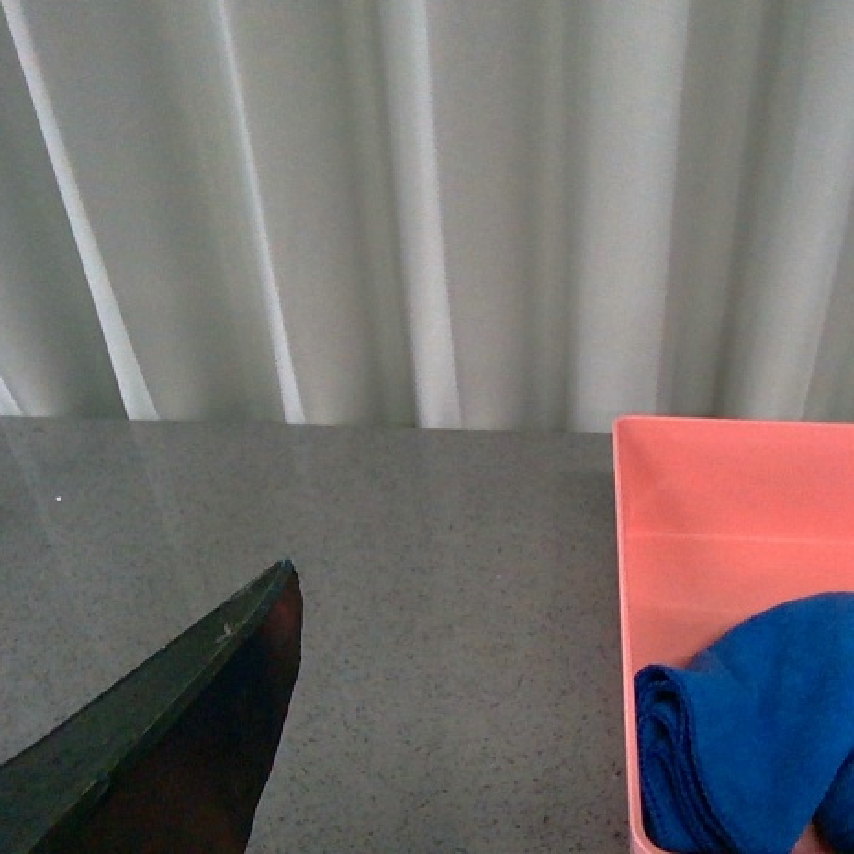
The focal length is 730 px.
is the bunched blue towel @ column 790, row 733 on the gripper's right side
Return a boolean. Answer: True
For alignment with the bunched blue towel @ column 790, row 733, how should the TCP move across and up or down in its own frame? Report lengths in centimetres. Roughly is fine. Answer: Right by 12 centimetres, down by 26 centimetres.
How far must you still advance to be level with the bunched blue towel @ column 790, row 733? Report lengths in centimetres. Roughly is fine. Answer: 17 centimetres.
